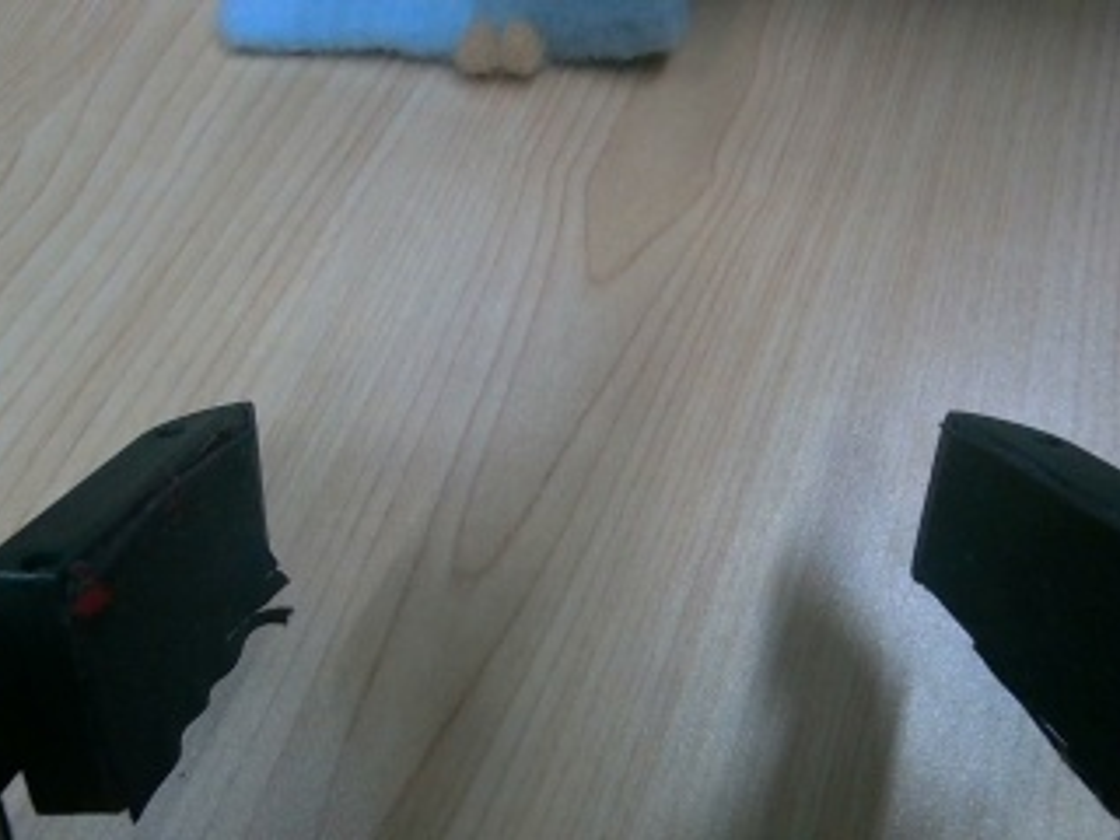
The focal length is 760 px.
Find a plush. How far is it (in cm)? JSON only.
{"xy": [498, 36], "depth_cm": 16.0}
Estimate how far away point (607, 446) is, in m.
0.123
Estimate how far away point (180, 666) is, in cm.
7.7
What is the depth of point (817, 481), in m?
0.119
